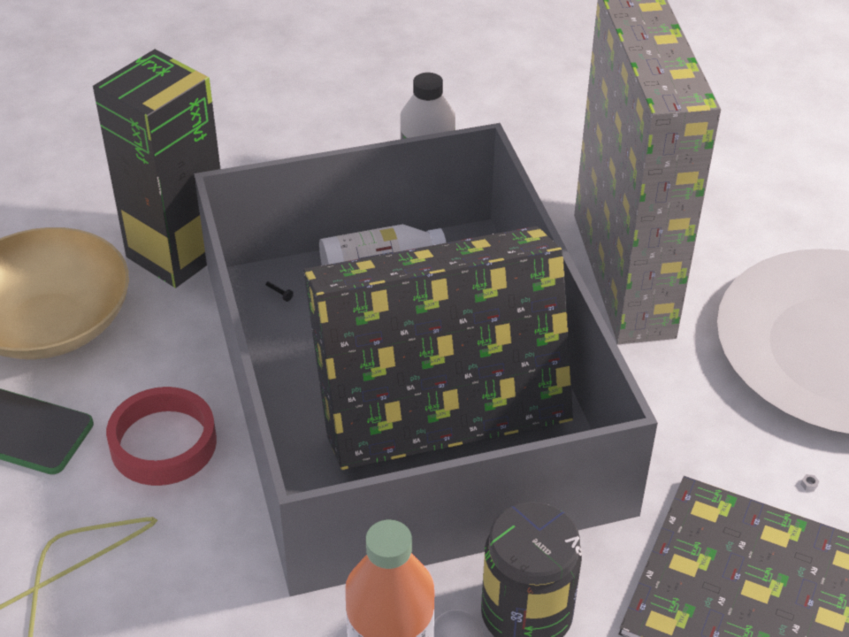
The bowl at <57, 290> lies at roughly 1.3 meters from the camera.
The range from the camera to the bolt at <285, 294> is 1.3 meters.
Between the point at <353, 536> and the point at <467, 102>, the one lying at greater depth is the point at <467, 102>.
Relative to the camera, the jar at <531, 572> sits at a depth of 1.0 meters.
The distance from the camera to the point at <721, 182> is 1.5 meters.
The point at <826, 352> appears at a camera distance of 1.3 meters.
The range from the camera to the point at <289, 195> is 1.3 meters.
